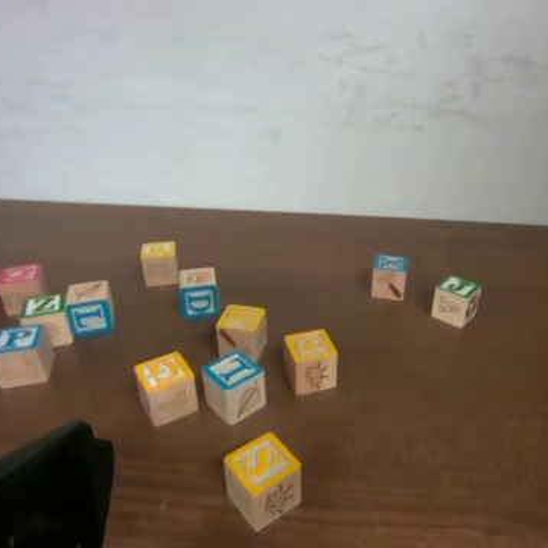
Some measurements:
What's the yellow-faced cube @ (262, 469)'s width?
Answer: About 1.6 inches
